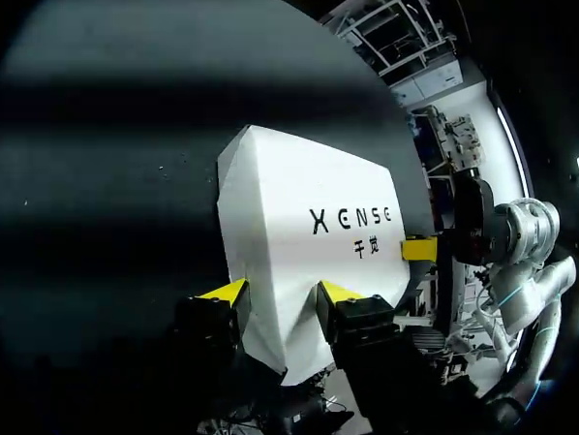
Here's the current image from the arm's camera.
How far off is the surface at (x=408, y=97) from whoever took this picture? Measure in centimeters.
about 314.5 cm
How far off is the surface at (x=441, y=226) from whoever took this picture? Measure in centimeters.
about 342.6 cm
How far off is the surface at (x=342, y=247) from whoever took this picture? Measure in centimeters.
about 13.3 cm
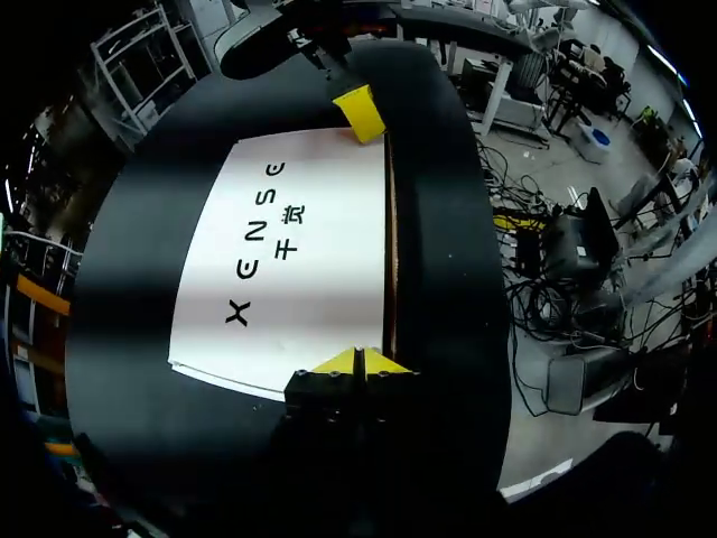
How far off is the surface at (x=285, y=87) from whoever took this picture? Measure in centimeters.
about 29.5 cm
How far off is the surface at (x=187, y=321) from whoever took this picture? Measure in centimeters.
about 11.7 cm
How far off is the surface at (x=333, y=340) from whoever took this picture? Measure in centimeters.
about 11.0 cm
